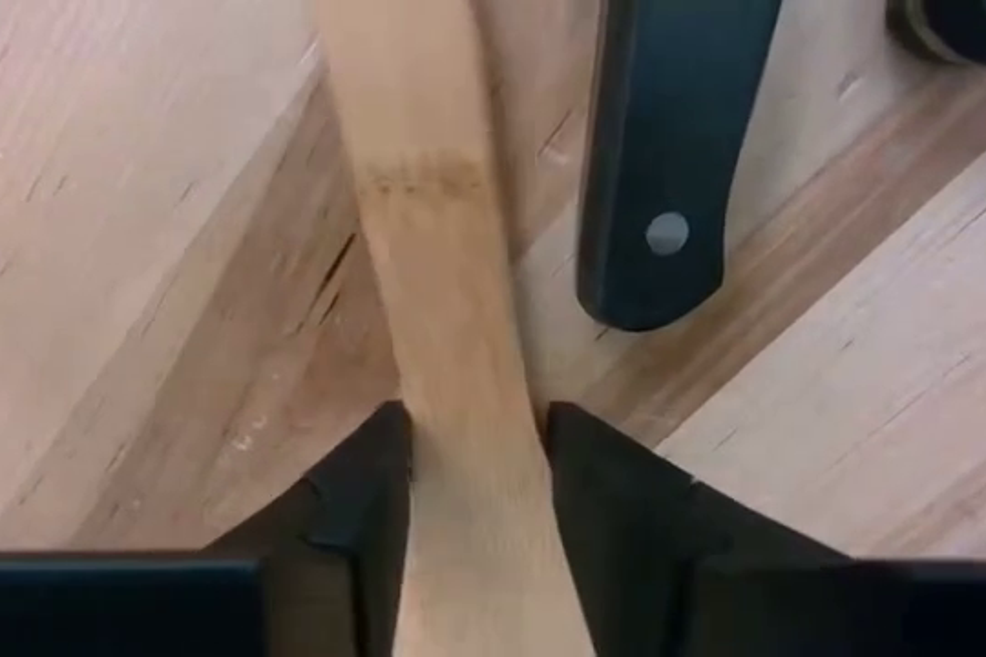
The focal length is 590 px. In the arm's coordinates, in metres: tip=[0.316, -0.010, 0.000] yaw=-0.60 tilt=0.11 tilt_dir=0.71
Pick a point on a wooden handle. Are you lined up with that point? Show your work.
Wooden handle: at (446, 312)
Spot straight below the gripper: (477, 435)
Gap right in the image ≈ -0.007 m
Gap up in the image ≈ 0.026 m
Image right, in the arm's axes = (cos(yaw), sin(yaw)) = (cos(-0.60), sin(-0.60)) = (0.825, -0.565)
Image up, in the arm's axes = (-sin(yaw), cos(yaw)) = (0.565, 0.825)
Move = gap right · image right + gap up · image up = -0.007 · (0.825, -0.565) + 0.026 · (0.565, 0.825) = (0.009, 0.025) m
Target = tip + move = (0.316, -0.010) + (0.009, 0.025) = (0.325, 0.015) m
Length of the move = √(0.009² + 0.025²) = 0.027 m
Lined up (within 0.02 m)? 0.027 ≥ 0.02, so no
